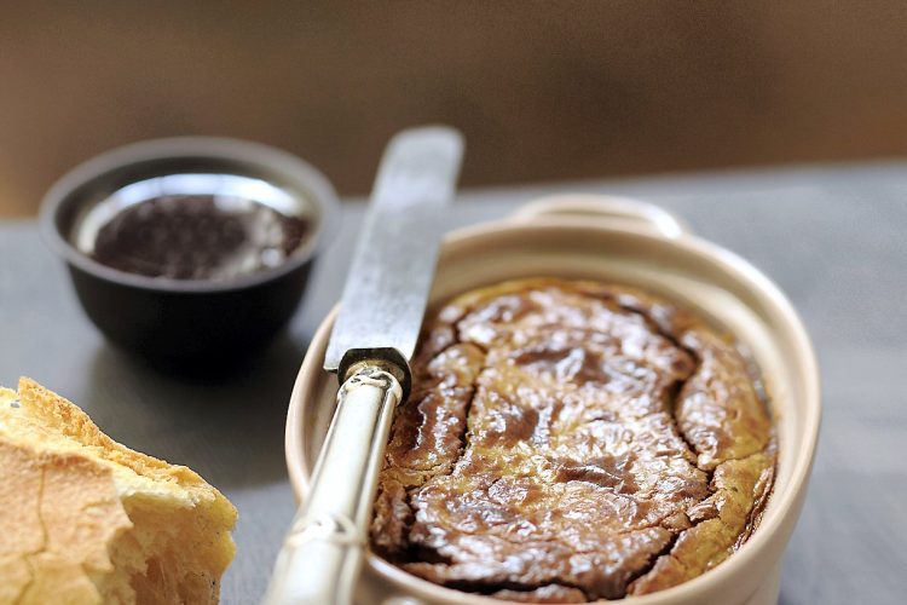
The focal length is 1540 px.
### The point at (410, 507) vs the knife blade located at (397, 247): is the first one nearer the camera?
yes

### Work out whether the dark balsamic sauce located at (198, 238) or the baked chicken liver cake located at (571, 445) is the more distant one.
the dark balsamic sauce

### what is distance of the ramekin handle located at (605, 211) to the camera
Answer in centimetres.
approximately 43.3 centimetres

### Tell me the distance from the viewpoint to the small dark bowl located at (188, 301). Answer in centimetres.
approximately 39.5 centimetres

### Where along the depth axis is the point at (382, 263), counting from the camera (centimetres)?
approximately 37.6 centimetres

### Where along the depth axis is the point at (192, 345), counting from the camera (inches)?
approximately 16.0 inches

